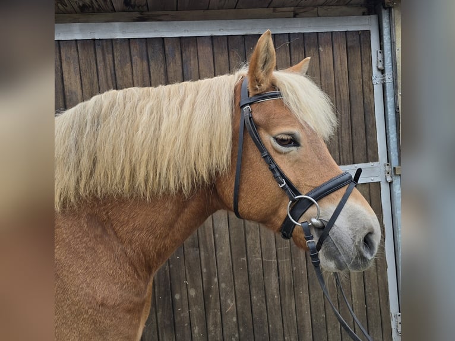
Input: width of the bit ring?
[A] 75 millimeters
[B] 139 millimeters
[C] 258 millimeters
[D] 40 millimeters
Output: A
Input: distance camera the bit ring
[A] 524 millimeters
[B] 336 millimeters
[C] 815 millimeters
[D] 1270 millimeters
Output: C
